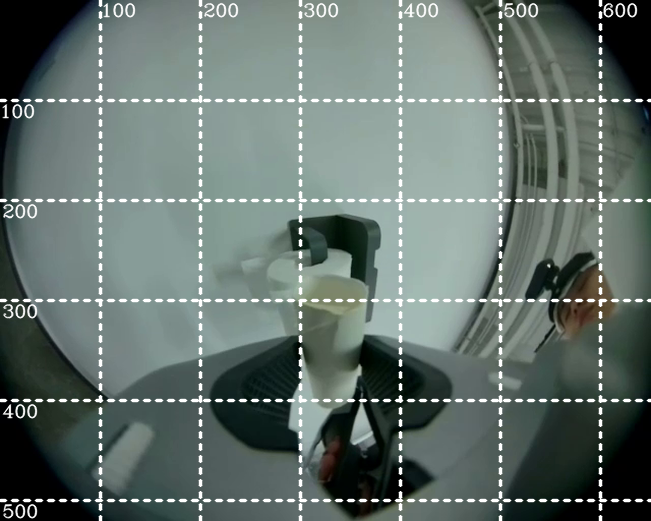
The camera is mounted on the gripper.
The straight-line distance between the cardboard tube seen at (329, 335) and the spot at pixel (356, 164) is 25 centimetres.
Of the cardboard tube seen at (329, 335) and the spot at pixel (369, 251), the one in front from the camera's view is the cardboard tube seen at (329, 335).
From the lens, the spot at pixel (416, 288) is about 37 centimetres away.
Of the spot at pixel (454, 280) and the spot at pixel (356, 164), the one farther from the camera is the spot at pixel (454, 280).
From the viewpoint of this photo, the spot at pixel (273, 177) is 20 centimetres away.
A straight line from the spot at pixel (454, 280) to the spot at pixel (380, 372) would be 56 centimetres long.
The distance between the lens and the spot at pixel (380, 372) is 7 centimetres.
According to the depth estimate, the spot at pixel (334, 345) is 8 centimetres from the camera.
